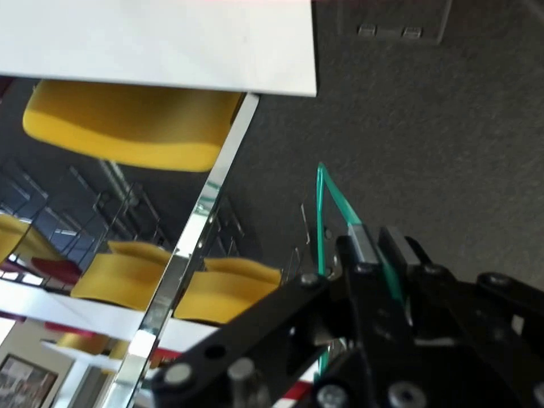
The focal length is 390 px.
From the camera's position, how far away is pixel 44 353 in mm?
4738

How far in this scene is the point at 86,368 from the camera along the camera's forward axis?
5.272m

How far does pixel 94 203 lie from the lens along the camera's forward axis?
2.873m

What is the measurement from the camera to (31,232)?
2350mm

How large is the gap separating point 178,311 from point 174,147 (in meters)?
1.266

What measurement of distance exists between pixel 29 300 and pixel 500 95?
9.015 feet

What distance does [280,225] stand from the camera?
8.046 ft

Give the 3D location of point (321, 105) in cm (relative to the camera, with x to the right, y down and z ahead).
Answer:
(20.9, -41.1, 160.8)

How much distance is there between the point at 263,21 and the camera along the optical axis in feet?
1.816

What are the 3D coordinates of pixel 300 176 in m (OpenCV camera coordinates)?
(0.152, -0.144, 2.017)

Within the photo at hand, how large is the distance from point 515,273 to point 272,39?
2.254 m

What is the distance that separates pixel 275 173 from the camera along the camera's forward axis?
205.7 cm

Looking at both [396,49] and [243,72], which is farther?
[396,49]

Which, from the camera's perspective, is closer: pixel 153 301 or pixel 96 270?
pixel 153 301

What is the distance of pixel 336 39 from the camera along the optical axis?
1.355 m

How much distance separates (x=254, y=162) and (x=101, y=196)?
128.0 cm

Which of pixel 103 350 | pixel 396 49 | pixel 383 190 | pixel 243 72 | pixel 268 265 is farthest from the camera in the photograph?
pixel 103 350

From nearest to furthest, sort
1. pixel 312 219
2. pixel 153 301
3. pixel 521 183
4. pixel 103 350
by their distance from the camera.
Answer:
1. pixel 153 301
2. pixel 521 183
3. pixel 312 219
4. pixel 103 350

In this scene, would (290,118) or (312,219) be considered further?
(312,219)

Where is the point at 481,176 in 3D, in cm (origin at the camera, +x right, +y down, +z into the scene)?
(93.7, -12.3, 167.0)

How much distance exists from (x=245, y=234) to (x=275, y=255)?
289 mm

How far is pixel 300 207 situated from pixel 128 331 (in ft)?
4.411

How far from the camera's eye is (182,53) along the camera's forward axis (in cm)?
64.2
